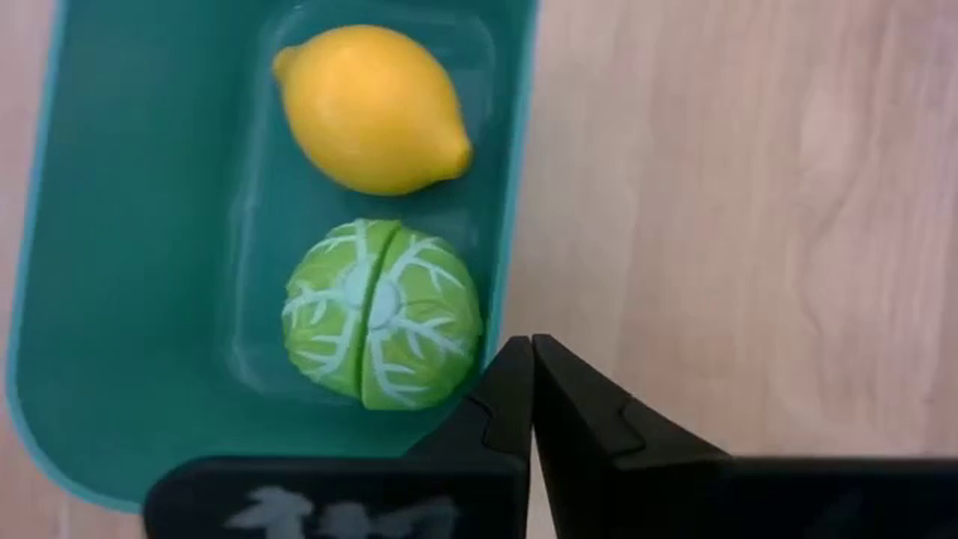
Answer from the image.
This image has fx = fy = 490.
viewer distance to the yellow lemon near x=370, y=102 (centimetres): 12
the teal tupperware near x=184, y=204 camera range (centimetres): 14
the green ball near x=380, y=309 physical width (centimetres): 5
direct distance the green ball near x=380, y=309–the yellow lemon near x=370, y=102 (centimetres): 5
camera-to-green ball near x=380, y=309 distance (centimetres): 11
